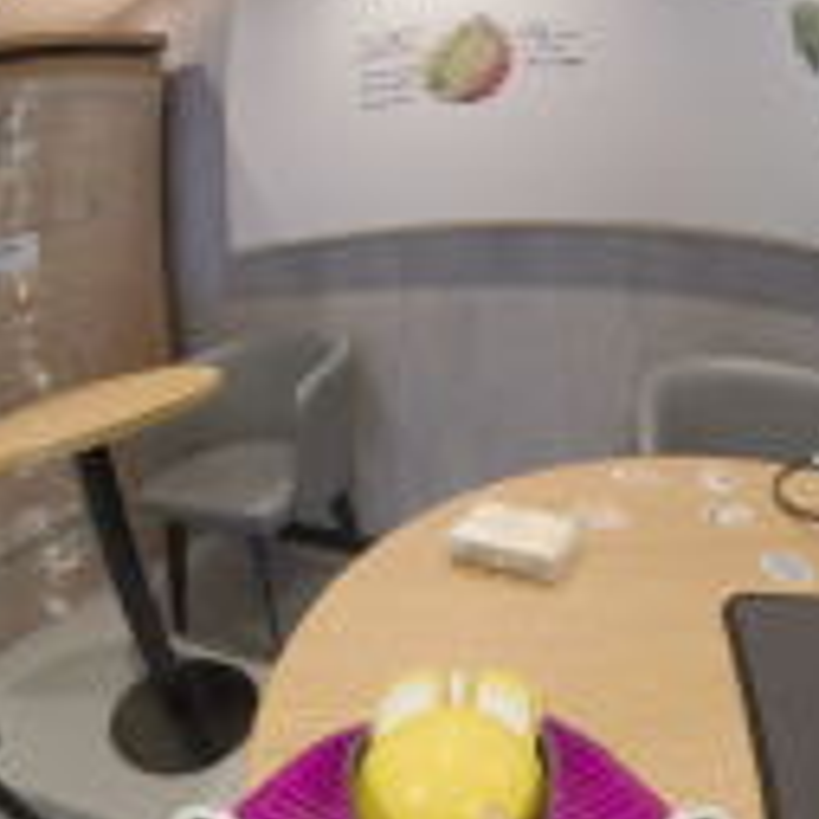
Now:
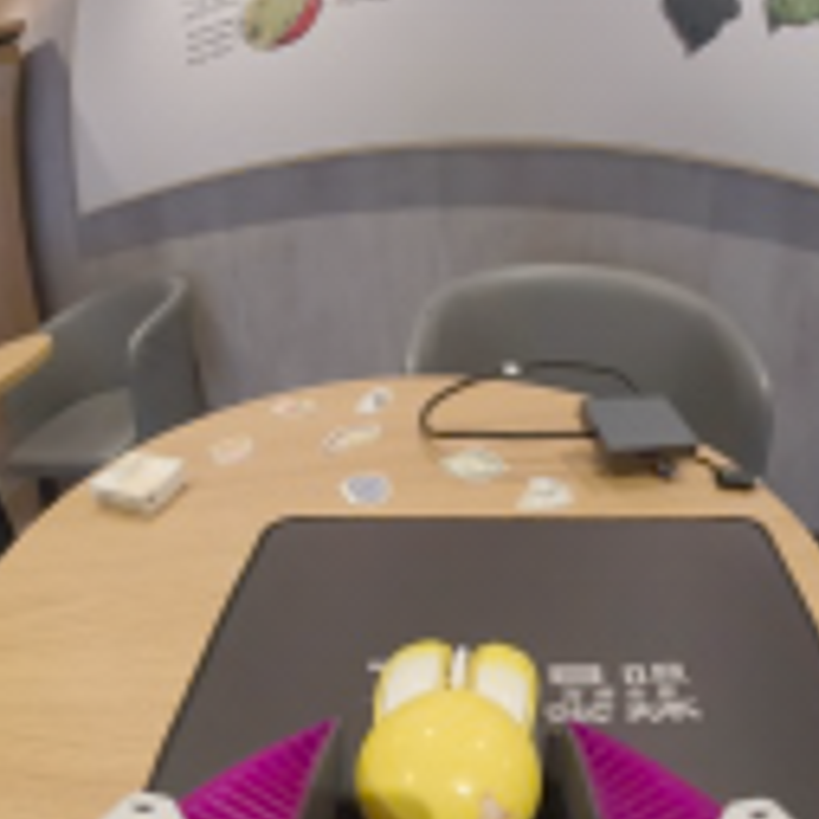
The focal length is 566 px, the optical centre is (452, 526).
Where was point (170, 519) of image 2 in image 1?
[579, 588]
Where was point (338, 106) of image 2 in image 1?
[528, 174]
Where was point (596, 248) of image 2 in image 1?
[775, 343]
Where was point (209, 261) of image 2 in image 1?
[376, 321]
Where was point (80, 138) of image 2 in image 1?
[235, 171]
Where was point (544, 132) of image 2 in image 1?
[733, 222]
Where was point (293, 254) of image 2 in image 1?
[470, 324]
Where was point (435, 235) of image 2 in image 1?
[621, 318]
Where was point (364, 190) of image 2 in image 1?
[551, 265]
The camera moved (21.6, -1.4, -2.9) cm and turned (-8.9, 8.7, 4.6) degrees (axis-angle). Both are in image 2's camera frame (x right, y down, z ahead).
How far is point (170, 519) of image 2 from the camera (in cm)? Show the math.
Same point in image 1: (579, 588)
Lens distortion: too large to triangulate
Depth by eye ≈ 34.8 cm
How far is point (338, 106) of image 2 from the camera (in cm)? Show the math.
Same point in image 1: (528, 174)
Lens distortion: too large to triangulate
Depth by eye ≈ 105.2 cm
